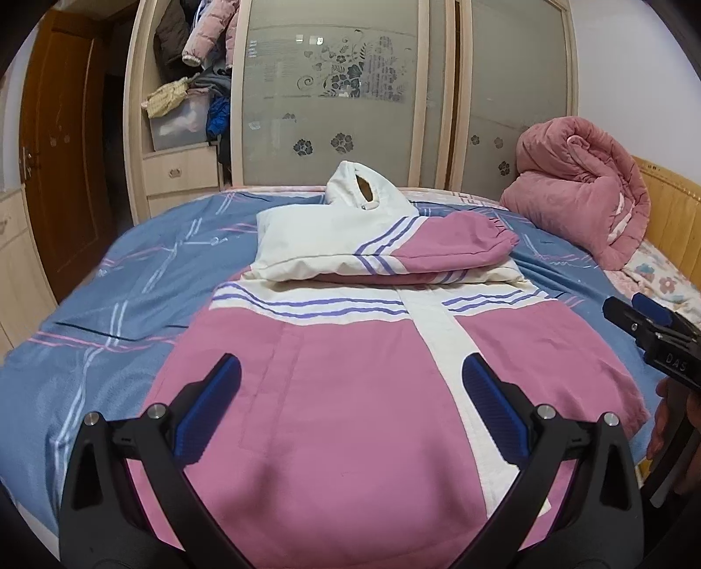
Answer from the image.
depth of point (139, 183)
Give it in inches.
Approximately 37.8 in
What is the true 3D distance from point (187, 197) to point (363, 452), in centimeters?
Approximately 132.2 cm
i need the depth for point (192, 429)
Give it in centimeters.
Approximately 6.5 cm
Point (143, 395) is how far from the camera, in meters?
Approximately 0.167 m
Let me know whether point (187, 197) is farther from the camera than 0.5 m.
Yes
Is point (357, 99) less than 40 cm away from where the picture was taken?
No
